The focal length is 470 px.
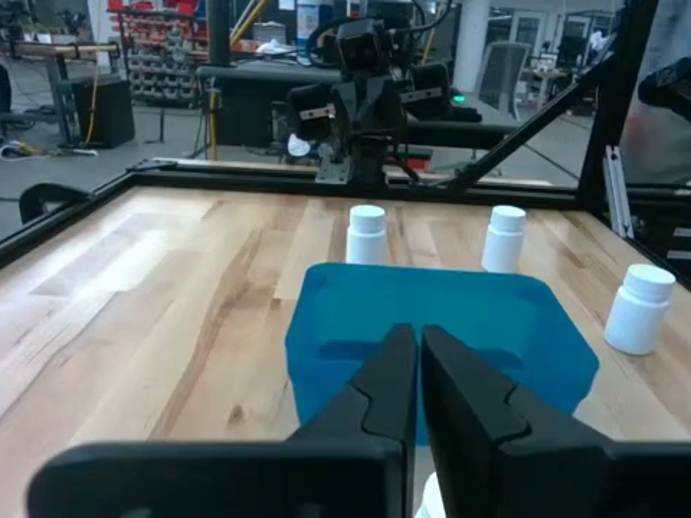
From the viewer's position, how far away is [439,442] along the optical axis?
3.30 inches

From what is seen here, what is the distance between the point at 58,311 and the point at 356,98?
0.367 metres

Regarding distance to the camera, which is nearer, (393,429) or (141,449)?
(141,449)

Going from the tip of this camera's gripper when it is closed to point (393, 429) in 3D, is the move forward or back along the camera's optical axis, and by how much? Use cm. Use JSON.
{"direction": "back", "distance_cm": 4.9}

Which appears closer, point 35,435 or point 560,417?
point 560,417

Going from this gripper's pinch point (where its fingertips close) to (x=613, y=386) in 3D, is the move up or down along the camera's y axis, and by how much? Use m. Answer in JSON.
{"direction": "down", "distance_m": 0.083}

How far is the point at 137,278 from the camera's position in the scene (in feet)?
1.564

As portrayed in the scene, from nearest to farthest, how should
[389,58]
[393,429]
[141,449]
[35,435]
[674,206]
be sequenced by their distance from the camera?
[141,449]
[393,429]
[35,435]
[389,58]
[674,206]

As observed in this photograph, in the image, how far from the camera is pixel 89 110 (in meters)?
3.569

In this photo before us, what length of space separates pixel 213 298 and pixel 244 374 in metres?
0.110

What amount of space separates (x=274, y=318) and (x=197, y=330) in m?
0.065

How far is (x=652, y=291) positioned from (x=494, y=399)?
1.259ft

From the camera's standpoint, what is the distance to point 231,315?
1.395 feet

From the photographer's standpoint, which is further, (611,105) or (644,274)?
(611,105)

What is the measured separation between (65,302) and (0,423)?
0.445 feet

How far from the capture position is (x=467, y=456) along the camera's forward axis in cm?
6.7

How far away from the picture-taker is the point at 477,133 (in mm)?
762

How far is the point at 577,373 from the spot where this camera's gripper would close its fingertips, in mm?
218

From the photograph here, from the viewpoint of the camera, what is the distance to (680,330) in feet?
1.387

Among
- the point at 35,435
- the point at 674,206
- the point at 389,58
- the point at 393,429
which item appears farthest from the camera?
the point at 674,206

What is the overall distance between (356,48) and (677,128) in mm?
597

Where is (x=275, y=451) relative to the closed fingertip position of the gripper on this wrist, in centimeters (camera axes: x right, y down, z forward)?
(-2.3, -0.6, -7.3)

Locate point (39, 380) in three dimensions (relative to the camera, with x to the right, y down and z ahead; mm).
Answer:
(-224, 89, 354)

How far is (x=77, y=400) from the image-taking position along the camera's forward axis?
0.339 metres

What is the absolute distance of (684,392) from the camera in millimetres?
354

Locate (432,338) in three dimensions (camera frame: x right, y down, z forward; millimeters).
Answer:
(18, 17, 95)

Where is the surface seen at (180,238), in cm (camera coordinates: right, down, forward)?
(-19.4, -2.5, 56.6)
